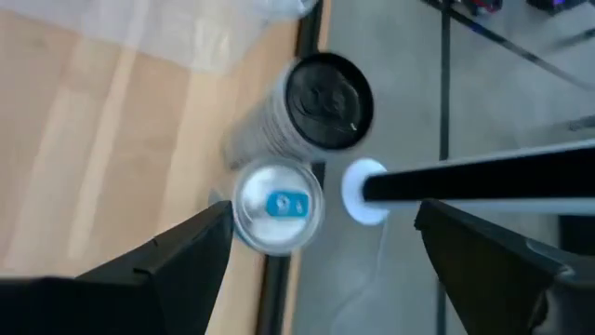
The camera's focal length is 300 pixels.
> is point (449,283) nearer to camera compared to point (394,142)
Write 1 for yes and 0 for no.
1
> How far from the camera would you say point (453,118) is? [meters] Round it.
1.5
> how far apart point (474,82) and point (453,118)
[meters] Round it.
0.3
